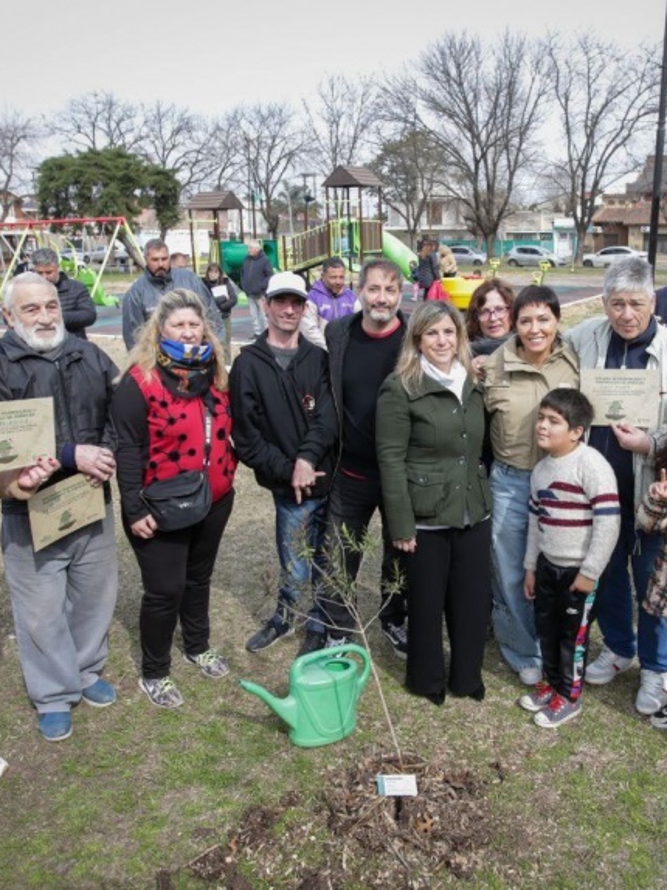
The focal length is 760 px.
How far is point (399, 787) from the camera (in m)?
2.70
